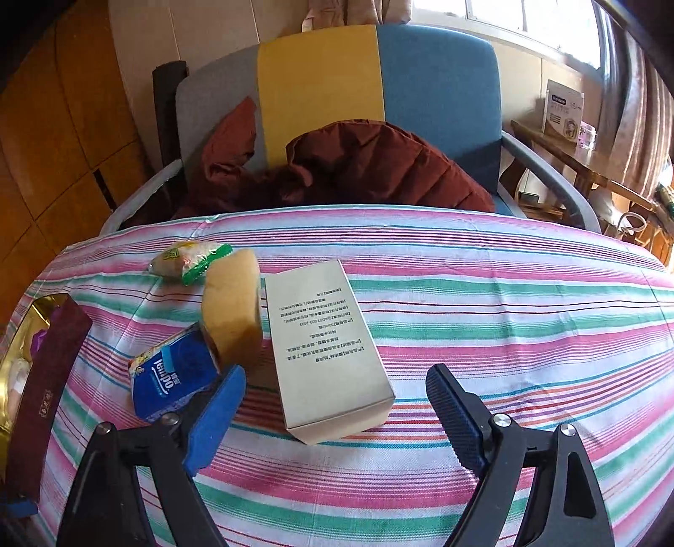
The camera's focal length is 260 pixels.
- Depth reading at the striped cloth @ [485, 312], in mm? Leave out the unit.
= 184
- depth from camera for the white box @ [329, 349]
Use mm. Leave out the unit.
= 122
- The surface at [399, 125] and the surface at [336, 460]: which is further from the camera?
= surface at [399, 125]
